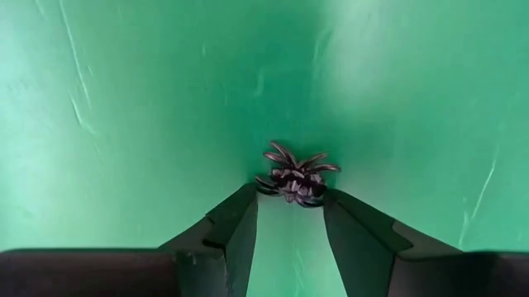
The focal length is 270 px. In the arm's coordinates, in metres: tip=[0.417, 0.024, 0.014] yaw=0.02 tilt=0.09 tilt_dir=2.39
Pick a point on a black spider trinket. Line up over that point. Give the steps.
Black spider trinket: at (295, 179)
Where the gripper would land: (293, 194)
Offset right in the picture ≈ -0.001 m
Offset up in the picture ≈ 0.009 m
Picture right, in the arm's axes = (cos(yaw), sin(yaw)) = (cos(0.02), sin(0.02)) = (1.000, 0.020)
Picture up, in the arm's axes = (-sin(yaw), cos(yaw)) = (-0.020, 1.000)
Move = offset right * picture right + offset up * picture up = -0.001 * (1.000, 0.020) + 0.009 * (-0.020, 1.000) = (-0.001, 0.009) m
Target = tip + move = (0.417, 0.024) + (-0.001, 0.009) = (0.416, 0.033) m
Distance to move = sqrt((-0.001)^2 + 0.009^2) = 0.009 m
Lined up already (within 0.02 m)? 0.009 < 0.02, so yes
